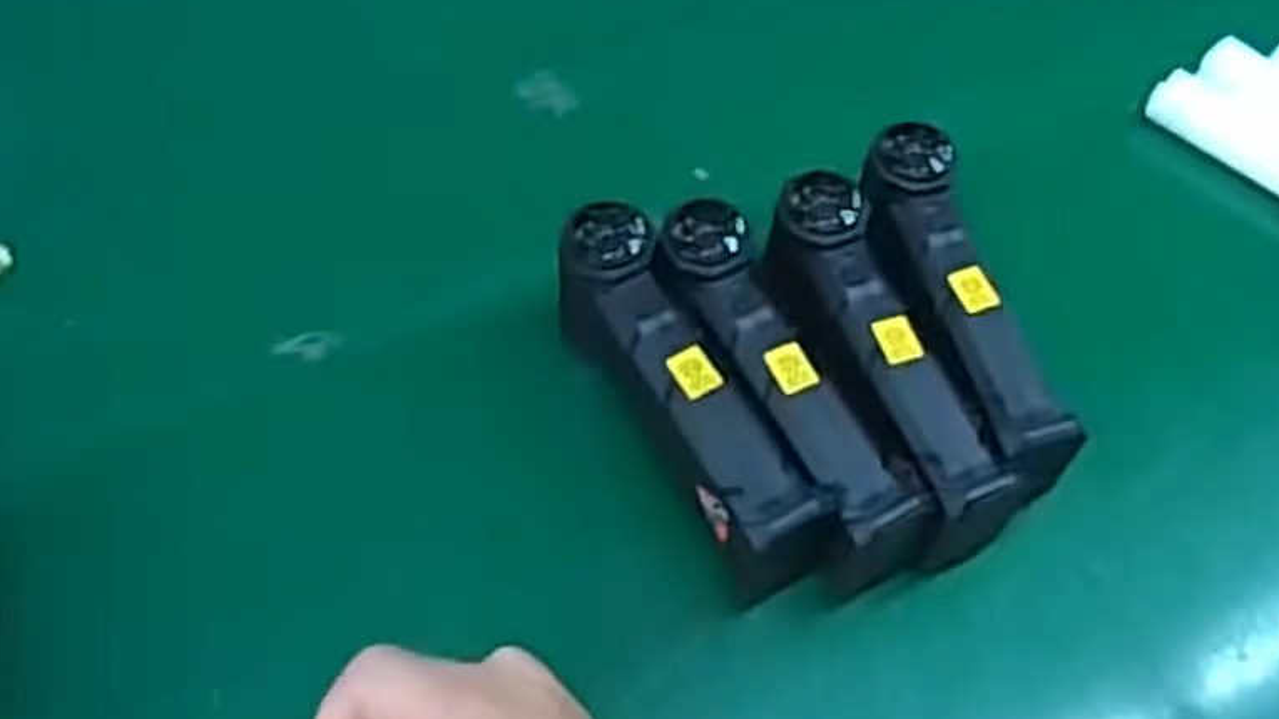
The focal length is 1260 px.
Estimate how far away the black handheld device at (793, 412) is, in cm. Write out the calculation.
Endpoints: (681, 204), (895, 575)
Real size ≈ 16.8 cm
Size in pixels = √((895 - 681)² + (575 - 204)²) = 428 px
Depth = focal length · real size / size in pixels = 1260 · 16.8 / 428 = 49.5 cm
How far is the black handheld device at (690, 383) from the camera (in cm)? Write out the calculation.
Endpoints: (571, 216), (793, 584)
Real size ≈ 16.6 cm
Size in pixels = √((793 - 571)² + (584 - 216)²) = 430 px
Depth = focal length · real size / size in pixels = 1260 · 16.6 / 430 = 48.6 cm
